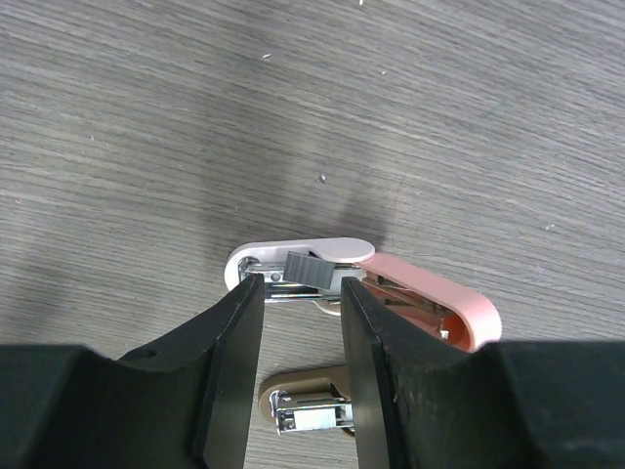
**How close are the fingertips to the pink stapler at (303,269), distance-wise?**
~13 mm

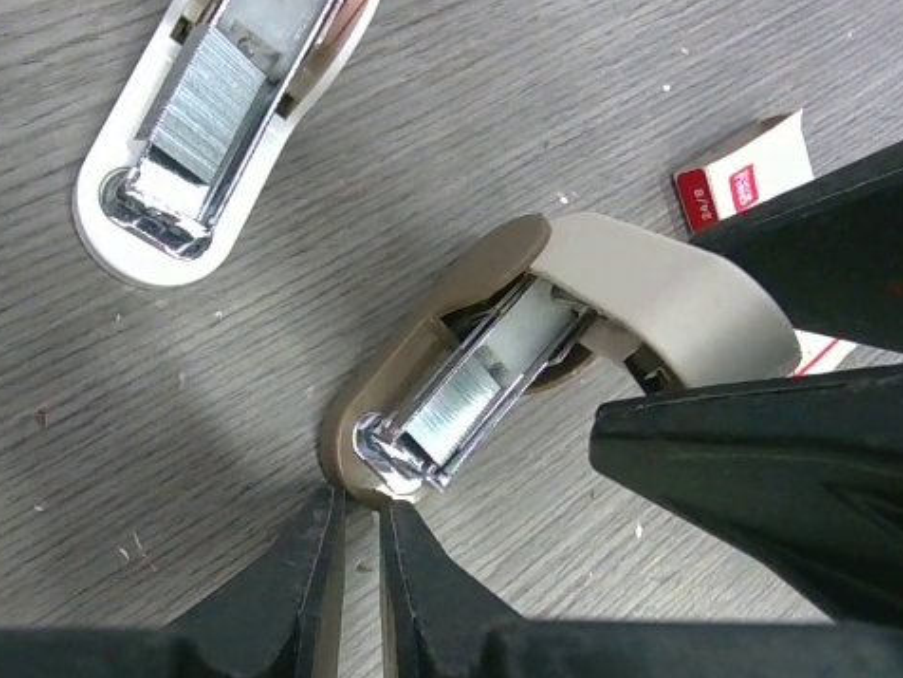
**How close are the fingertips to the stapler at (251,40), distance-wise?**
~86 mm

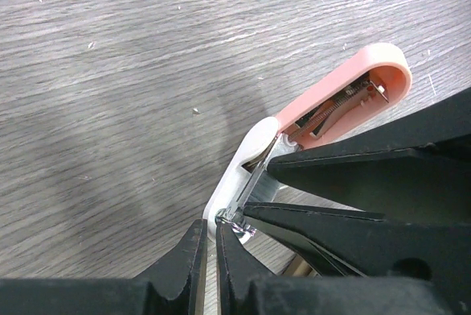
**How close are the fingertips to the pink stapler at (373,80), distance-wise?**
~93 mm

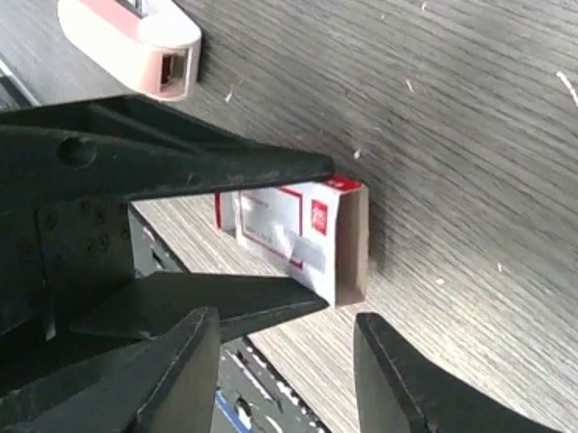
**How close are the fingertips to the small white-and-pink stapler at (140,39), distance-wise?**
~151 mm

